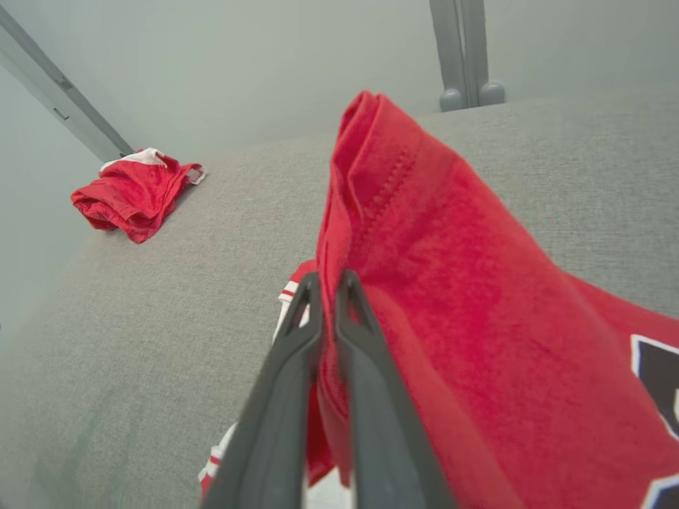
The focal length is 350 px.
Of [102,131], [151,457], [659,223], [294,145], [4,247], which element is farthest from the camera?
[102,131]

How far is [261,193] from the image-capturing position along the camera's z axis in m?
0.398

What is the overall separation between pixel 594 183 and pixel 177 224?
1.372 feet

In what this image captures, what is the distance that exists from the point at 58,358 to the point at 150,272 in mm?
139

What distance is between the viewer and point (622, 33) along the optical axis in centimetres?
49.4

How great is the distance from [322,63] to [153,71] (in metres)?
0.440

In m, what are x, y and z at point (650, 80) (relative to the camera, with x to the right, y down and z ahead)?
(0.458, -0.257, 0.523)

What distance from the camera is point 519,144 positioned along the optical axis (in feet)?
1.001

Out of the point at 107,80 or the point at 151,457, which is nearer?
the point at 151,457

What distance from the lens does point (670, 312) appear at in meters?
0.189

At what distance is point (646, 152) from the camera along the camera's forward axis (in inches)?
10.11

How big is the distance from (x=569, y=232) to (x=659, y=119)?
0.139 meters

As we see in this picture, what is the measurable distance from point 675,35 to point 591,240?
1.588 feet

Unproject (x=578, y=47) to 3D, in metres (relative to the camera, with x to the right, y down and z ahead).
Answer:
(0.353, -0.306, 0.524)

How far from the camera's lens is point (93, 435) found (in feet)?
0.933

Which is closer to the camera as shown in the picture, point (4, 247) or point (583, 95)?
point (583, 95)

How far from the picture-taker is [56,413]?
31.8 centimetres

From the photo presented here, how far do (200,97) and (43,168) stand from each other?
46.0 cm

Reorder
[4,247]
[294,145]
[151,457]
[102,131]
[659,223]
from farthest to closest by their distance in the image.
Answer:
1. [102,131]
2. [4,247]
3. [294,145]
4. [151,457]
5. [659,223]

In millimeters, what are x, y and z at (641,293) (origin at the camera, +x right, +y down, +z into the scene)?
(167, 22, 199)

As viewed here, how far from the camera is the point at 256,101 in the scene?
0.780 m

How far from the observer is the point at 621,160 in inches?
10.21

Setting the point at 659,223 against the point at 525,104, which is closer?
the point at 659,223
